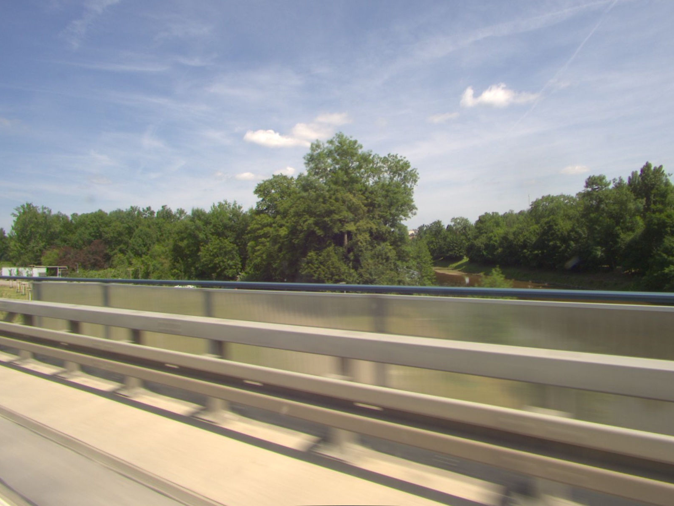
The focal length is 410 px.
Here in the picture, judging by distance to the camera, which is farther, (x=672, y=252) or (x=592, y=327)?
(x=672, y=252)

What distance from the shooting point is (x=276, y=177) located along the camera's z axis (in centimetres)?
5825

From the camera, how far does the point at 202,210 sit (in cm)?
7230

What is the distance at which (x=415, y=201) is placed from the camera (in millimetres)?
66529

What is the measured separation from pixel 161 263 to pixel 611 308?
85.8m

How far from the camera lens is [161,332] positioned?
401 cm

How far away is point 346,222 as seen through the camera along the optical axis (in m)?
50.6

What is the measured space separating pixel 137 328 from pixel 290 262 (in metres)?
46.9

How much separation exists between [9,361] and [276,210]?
52.2 metres

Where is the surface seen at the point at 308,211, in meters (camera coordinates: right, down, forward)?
(-3.16, -4.31, 45.40)

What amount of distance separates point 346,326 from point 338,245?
49.7m

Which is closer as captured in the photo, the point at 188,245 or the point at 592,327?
the point at 592,327

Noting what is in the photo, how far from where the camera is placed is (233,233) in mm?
72001

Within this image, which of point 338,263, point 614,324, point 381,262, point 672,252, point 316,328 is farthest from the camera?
point 672,252

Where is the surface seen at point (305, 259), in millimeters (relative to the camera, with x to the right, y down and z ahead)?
(-3376, 688, 44649)

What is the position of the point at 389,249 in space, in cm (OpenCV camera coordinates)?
(627, -43, 4906)

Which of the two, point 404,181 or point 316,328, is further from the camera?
point 404,181

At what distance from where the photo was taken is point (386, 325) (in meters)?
3.80

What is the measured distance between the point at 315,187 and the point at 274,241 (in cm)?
955

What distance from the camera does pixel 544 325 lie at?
3.01 meters

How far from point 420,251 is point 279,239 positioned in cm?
2378

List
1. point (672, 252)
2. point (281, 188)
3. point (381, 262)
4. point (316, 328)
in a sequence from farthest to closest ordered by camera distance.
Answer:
point (672, 252) > point (281, 188) > point (381, 262) > point (316, 328)

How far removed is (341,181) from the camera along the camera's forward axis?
151 ft
